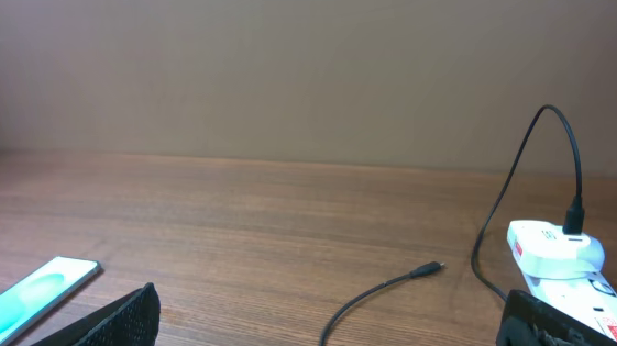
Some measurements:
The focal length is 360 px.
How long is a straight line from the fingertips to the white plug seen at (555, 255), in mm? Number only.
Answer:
296
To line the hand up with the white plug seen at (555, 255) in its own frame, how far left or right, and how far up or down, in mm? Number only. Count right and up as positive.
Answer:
[197, -122]
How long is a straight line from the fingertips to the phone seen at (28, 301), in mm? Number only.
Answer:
410
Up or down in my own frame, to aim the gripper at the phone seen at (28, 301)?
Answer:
down
